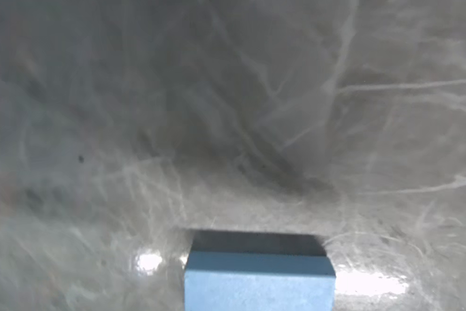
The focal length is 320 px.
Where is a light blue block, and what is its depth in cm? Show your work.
Location: (248, 294)
Opposite edges: (185, 292), (333, 297)
Apparent size = √((333 - 185)² + (297 - 292)²) = 148 px
Actual size ≈ 5.9 cm
Depth = focal length × actual size / apparent size = 320 × 5.9 / 148 = 12.8 cm
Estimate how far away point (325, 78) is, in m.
0.115
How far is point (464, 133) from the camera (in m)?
0.123
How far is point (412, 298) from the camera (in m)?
0.146
